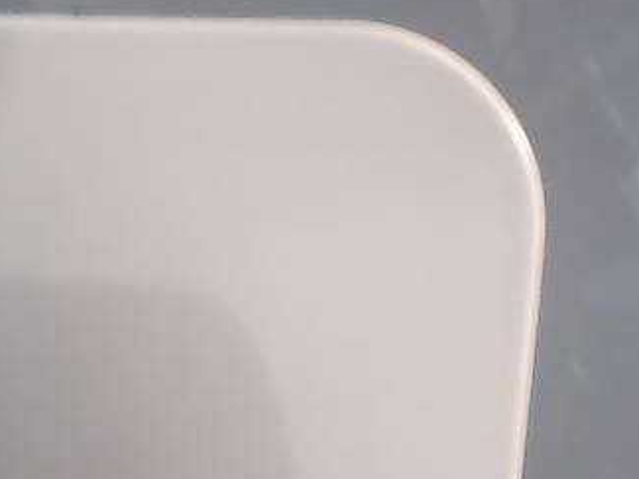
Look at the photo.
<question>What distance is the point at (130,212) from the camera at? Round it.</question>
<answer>7 centimetres</answer>
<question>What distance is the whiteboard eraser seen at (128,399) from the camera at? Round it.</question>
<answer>7 centimetres</answer>
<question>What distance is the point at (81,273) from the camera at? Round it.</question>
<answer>7 centimetres</answer>
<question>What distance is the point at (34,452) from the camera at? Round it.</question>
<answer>7 centimetres</answer>
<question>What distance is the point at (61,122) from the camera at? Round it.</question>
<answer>6 centimetres</answer>
